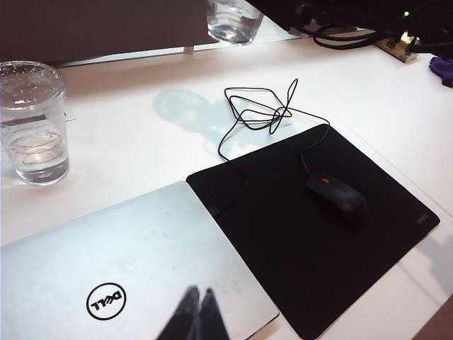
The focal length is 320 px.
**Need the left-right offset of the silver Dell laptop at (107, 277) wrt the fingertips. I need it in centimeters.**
left by 13.5 centimeters

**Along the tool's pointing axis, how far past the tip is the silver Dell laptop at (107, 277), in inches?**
approximately 7.7 inches

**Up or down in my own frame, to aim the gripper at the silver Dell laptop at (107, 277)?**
down

